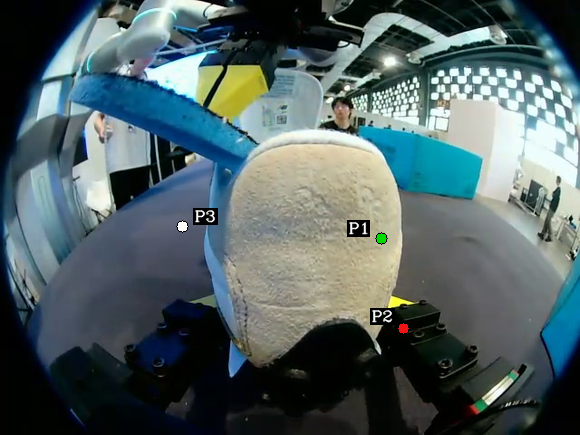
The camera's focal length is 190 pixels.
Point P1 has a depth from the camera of 5.5 centimetres.
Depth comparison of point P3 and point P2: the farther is point P3.
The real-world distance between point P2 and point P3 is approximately 26.7 centimetres.
